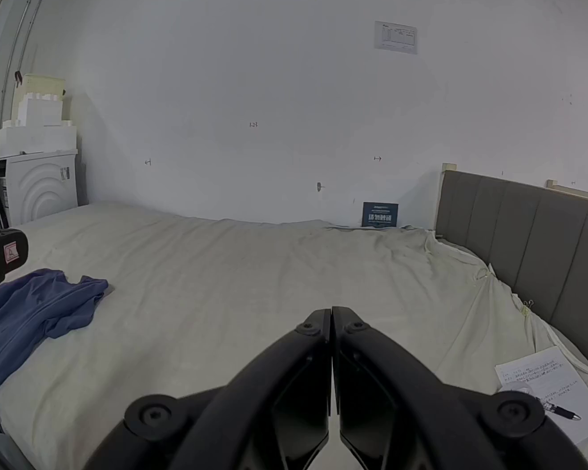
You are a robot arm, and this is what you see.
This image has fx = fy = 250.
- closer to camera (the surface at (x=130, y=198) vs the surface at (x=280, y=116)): The surface at (x=280, y=116).
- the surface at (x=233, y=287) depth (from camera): 62.1 cm.
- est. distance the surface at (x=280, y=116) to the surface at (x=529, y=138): 140.7 cm.
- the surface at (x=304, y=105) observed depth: 107.7 cm.
